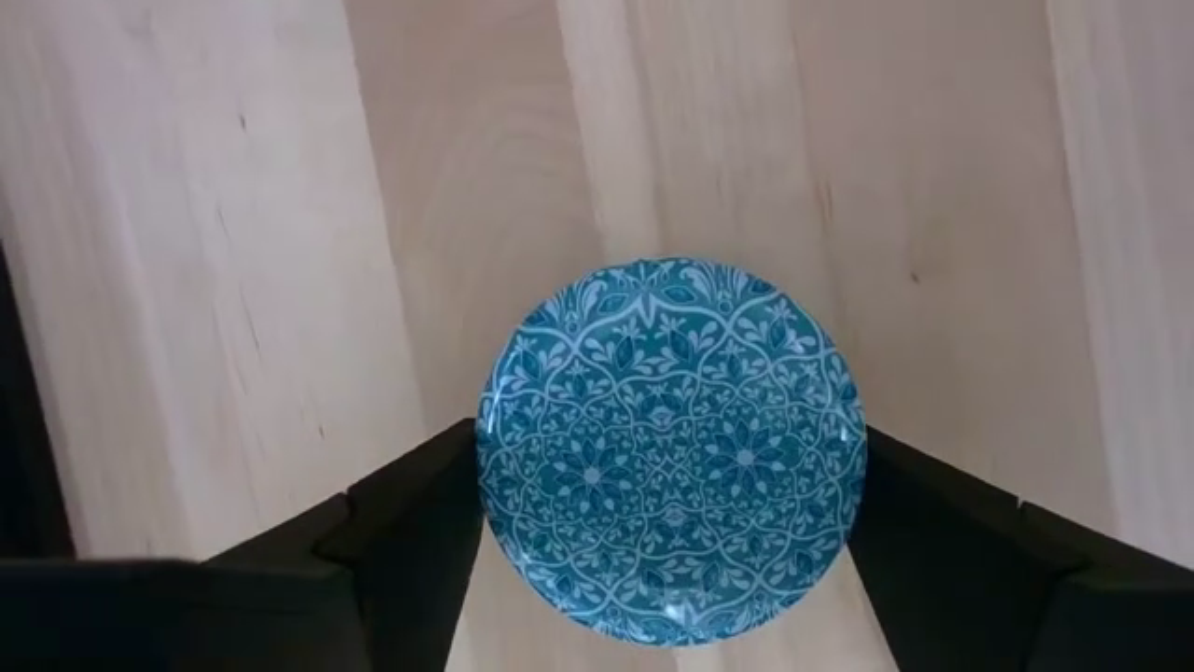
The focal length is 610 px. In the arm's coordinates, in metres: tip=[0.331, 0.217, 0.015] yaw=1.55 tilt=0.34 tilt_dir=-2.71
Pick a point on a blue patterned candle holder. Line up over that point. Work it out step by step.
Blue patterned candle holder: at (674, 426)
Where the gripper would land: (658, 447)
Error right in the picture: about 0.004 m
Error up in the picture: about 0.008 m
Picture right, in the arm's axes = (cos(yaw), sin(yaw)) = (cos(1.55), sin(1.55)) = (0.021, 1.000)
Picture up, in the arm's axes = (-sin(yaw), cos(yaw)) = (-1.000, 0.021)
Move = error right * picture right + error up * picture up = 0.004 * (0.021, 1.000) + 0.008 * (-1.000, 0.021) = (-0.008, 0.004) m
Goal = tip + move = (0.331, 0.217) + (-0.008, 0.004) = (0.323, 0.221) m
Length of the move = sqrt((-0.008)^2 + 0.004^2) = 0.009 m
Lined up before moving (within 0.02 m)? 0.009 < 0.02, so yes
